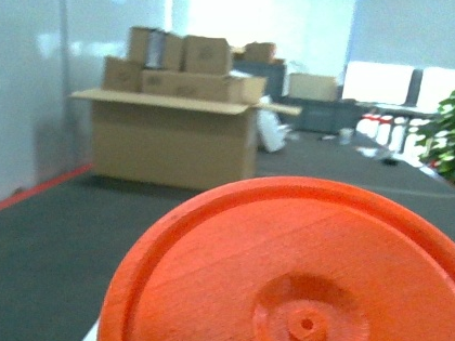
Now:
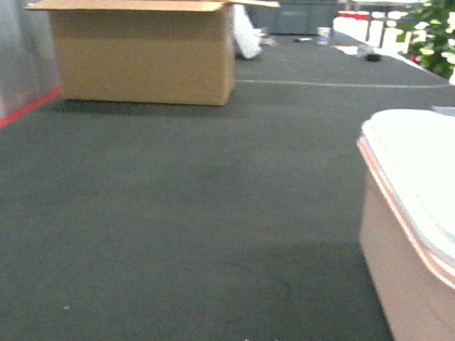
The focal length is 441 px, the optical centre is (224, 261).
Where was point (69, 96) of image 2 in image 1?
[98, 173]
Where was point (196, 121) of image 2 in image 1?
hidden
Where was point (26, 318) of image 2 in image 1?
out of view
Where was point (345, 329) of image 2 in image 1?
out of view
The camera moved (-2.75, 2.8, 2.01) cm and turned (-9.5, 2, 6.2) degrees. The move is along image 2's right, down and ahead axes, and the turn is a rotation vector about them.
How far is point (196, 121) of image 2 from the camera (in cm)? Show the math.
Match in image 1: hidden, so can't triangulate
Estimated depth ~ 106.6 cm
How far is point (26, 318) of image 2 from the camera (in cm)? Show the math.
Match in image 1: out of view, so can't triangulate
Estimated depth ~ 45.1 cm
